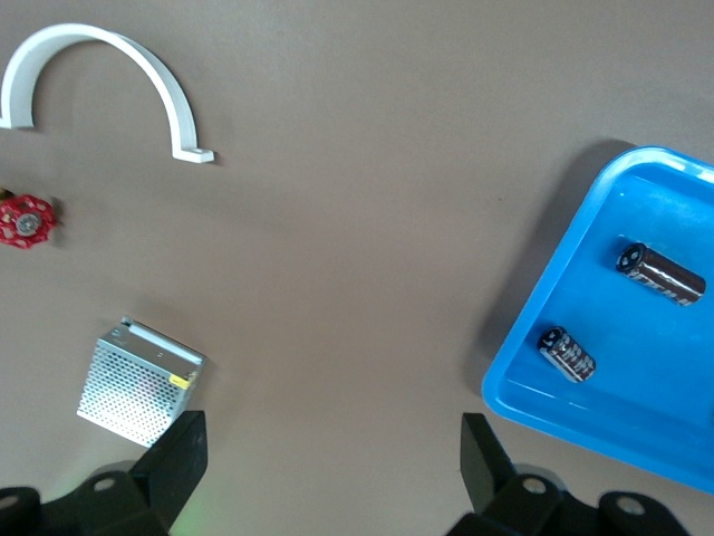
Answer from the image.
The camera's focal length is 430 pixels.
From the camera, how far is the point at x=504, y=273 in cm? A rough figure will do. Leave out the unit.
39
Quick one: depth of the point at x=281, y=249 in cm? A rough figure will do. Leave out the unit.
41
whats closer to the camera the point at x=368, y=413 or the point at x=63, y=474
point at x=368, y=413
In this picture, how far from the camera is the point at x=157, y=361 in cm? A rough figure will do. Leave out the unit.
43
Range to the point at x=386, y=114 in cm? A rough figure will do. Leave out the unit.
36
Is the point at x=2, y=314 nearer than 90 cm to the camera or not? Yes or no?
Yes.
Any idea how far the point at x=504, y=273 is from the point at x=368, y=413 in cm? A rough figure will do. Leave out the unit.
21
